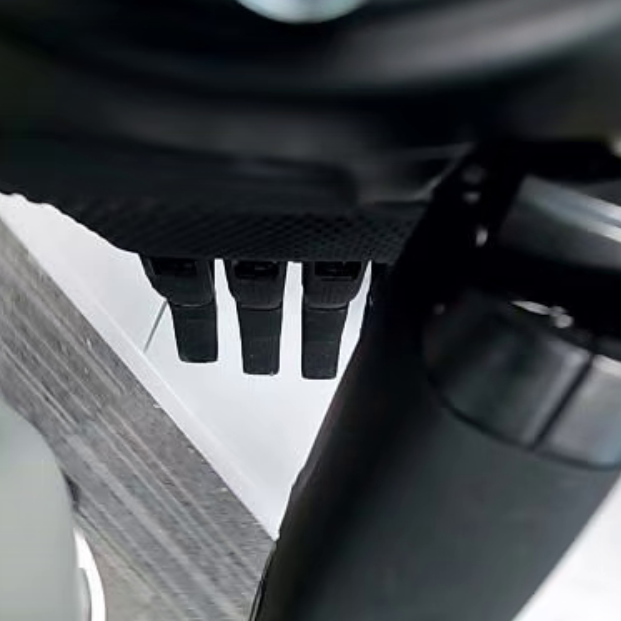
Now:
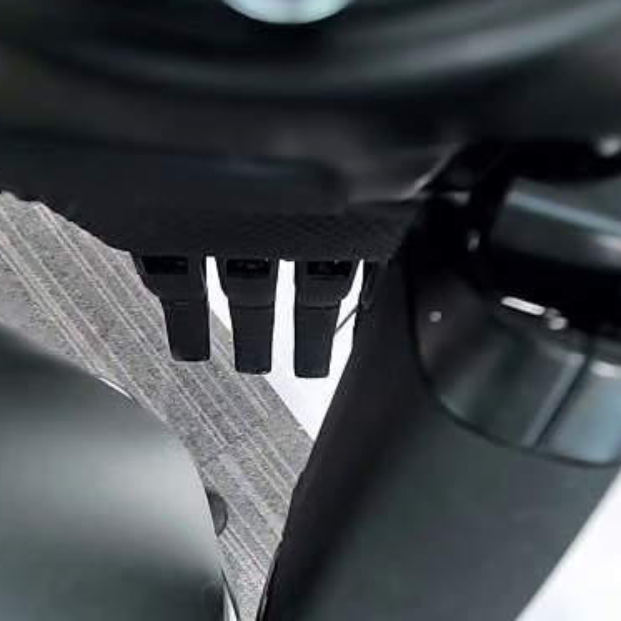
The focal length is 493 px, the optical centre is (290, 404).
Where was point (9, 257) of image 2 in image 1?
out of view
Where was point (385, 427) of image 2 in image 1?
on the gripper
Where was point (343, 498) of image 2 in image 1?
on the gripper
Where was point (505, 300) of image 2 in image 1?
on the gripper
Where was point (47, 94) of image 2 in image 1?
on the gripper
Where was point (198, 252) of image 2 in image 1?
on the gripper
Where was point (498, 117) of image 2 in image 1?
on the gripper
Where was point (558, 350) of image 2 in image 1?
on the gripper
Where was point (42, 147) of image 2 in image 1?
on the gripper
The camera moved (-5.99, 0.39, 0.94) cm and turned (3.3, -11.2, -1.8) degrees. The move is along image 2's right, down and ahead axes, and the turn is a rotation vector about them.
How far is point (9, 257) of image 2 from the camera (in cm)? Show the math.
Same point in image 1: out of view, so can't triangulate
Estimated depth: about 61.7 cm
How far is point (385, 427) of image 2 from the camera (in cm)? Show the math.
Same point in image 1: it moves with the camera, so can't triangulate
Estimated depth: about 4.6 cm
